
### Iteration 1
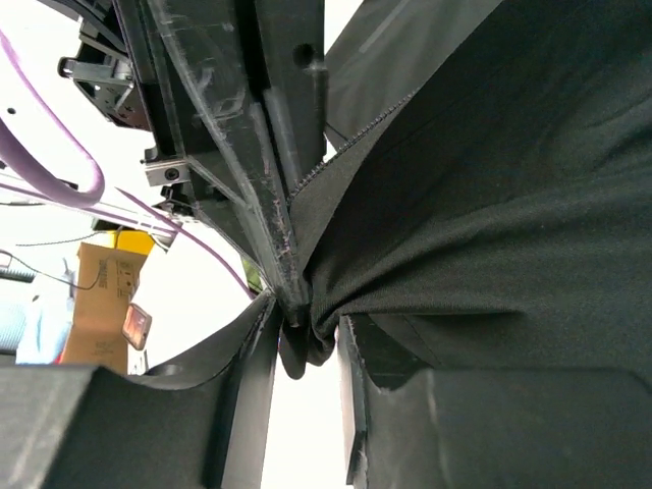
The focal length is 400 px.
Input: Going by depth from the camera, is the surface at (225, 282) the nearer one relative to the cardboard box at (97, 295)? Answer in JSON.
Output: {"answer": true}
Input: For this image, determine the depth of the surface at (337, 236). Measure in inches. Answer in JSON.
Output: {"answer_in": 5.6}
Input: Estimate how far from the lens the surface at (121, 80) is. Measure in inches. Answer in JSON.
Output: {"answer_in": 9.4}
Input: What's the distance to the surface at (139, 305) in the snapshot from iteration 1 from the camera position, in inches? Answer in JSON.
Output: {"answer_in": 38.1}

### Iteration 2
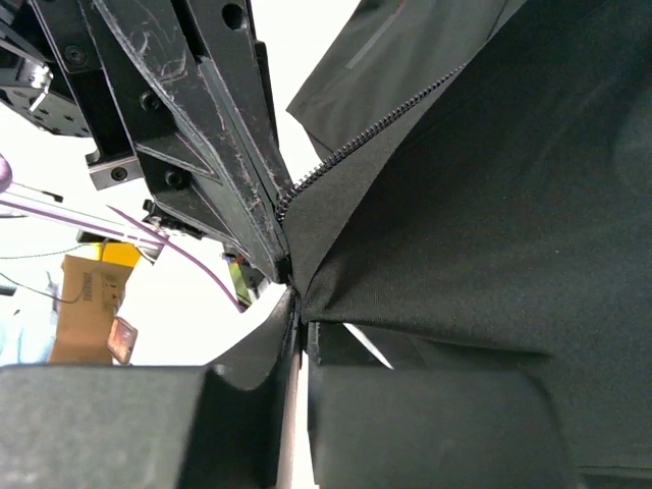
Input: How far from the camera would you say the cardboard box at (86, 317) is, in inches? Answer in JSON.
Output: {"answer_in": 40.6}
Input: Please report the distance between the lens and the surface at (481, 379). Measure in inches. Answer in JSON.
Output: {"answer_in": 1.3}
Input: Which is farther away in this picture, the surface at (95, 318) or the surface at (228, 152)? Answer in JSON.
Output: {"answer": "surface at (95, 318)"}

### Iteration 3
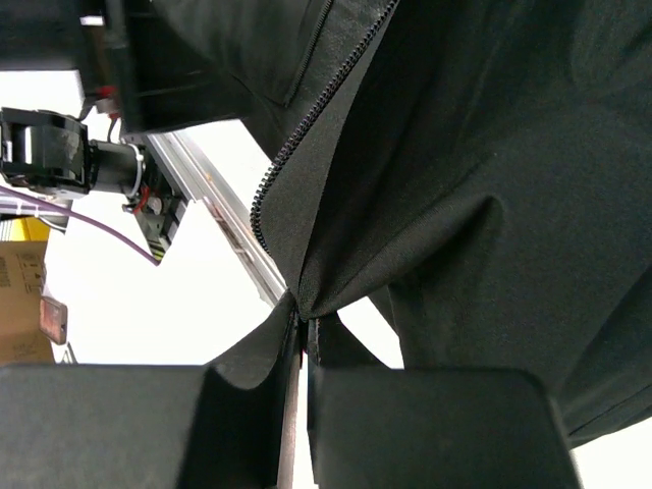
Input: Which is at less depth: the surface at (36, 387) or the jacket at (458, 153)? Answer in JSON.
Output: {"answer": "surface at (36, 387)"}
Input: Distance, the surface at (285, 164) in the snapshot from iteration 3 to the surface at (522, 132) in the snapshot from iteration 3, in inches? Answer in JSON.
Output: {"answer_in": 4.7}
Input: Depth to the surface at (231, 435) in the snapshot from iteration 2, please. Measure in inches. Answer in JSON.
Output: {"answer_in": 1.8}
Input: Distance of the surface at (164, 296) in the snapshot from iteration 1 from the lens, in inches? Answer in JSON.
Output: {"answer_in": 32.9}
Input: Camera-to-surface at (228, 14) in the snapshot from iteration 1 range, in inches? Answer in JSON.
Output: {"answer_in": 4.6}
